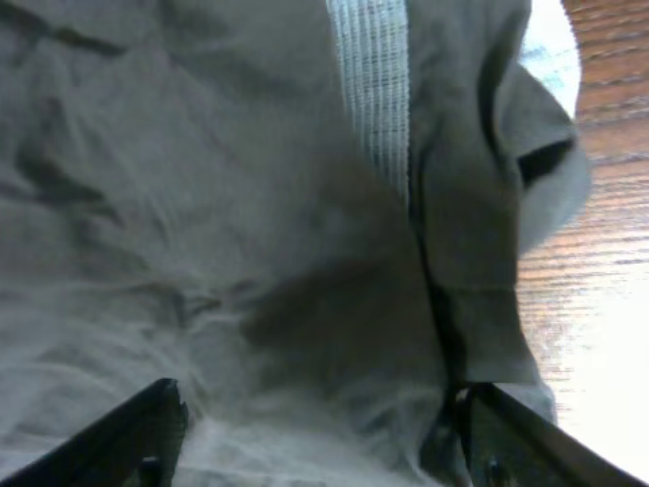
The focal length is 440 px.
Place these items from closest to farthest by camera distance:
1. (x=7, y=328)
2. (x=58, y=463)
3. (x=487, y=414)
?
(x=58, y=463), (x=487, y=414), (x=7, y=328)

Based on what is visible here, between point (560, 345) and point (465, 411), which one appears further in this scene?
point (560, 345)

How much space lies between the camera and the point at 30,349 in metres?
0.14

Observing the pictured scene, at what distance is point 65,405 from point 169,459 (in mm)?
81

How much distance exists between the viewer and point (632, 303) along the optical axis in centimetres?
12.0

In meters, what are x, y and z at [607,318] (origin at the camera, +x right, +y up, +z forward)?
(0.079, -0.021, 0.123)

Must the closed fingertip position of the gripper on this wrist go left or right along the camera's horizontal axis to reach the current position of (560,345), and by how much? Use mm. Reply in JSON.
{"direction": "right", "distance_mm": 70}

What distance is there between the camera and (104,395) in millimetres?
140

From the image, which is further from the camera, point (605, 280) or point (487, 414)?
point (605, 280)

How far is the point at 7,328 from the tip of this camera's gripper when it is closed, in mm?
110

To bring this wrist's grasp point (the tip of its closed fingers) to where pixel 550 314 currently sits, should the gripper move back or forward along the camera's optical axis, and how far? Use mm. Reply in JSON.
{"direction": "forward", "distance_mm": 31}

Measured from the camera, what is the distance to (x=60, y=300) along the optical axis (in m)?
0.13

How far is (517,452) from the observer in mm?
70

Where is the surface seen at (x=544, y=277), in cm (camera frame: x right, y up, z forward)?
(6.2, -1.0, 12.3)

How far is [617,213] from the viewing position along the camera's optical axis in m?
0.11

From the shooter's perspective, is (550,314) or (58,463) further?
(550,314)

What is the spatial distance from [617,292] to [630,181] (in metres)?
0.03

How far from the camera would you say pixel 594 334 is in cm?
12.5

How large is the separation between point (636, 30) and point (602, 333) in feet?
0.26

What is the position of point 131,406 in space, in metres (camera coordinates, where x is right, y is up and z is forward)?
(-0.034, -0.029, 0.076)

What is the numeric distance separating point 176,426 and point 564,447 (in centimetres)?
7.2

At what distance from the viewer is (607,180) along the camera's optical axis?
0.11m

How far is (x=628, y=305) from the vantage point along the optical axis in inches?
4.73

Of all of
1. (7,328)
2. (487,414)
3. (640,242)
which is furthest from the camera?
(7,328)

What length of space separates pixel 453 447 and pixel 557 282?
5.8cm

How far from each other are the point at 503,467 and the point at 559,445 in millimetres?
15

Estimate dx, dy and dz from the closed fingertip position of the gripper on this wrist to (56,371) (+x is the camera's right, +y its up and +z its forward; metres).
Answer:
(-0.087, -0.007, 0.047)
